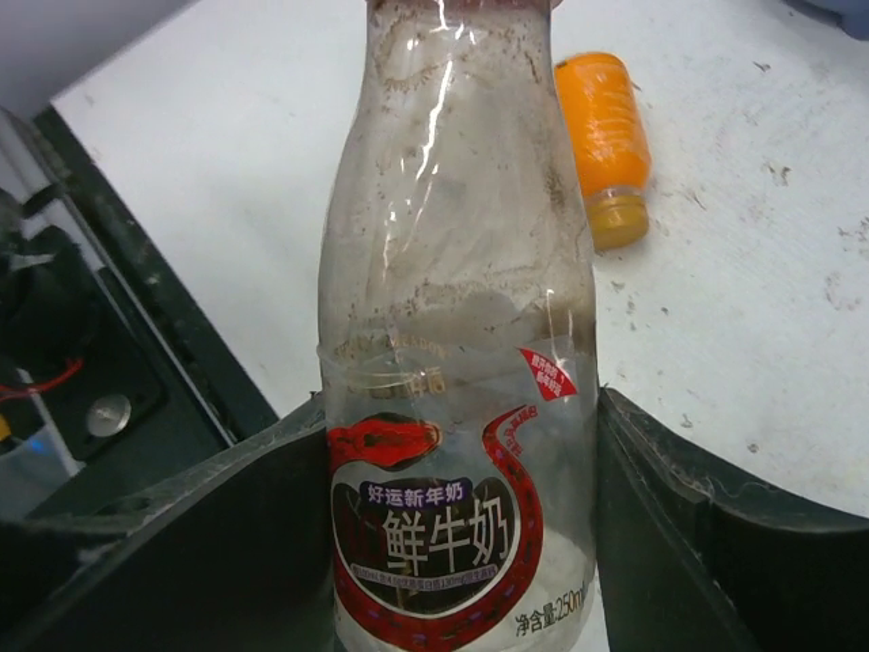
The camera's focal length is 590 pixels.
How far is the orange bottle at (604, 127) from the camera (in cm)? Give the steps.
True size ~ 12.2 cm
Edges: (587, 53), (632, 241)
Size in pixels = sqrt((632 - 587)**2 + (241 - 53)**2) = 193 px
Distance from the camera = focal length * true size / size in pixels = 590 * 12.2 / 193 = 37.3 cm
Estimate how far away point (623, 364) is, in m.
0.355
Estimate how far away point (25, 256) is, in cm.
34.1
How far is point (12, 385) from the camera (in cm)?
41.1
